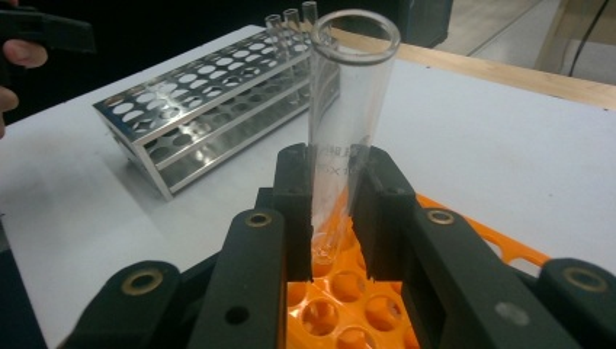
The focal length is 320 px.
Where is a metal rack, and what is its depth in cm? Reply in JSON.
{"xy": [185, 119], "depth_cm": 27.6}
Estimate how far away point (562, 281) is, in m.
0.057
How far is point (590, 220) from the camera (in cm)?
23.6
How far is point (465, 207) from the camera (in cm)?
25.8
